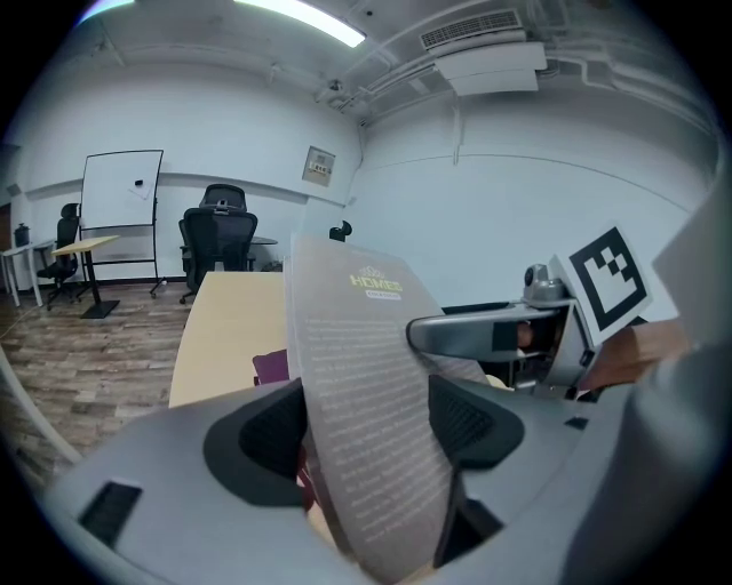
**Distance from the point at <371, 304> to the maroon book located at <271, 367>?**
Estimated: 18.0 centimetres.

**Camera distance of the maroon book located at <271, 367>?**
Roughly 20.6 centimetres.

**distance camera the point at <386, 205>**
Somewhere near 220.7 centimetres.

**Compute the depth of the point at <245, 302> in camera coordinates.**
I'd say 42.6 centimetres.

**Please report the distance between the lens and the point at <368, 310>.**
12.0 centimetres from the camera.

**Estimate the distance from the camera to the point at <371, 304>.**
Looks like 12.3 centimetres.

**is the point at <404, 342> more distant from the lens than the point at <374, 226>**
Nope.

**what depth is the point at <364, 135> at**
Close to 238.2 centimetres.

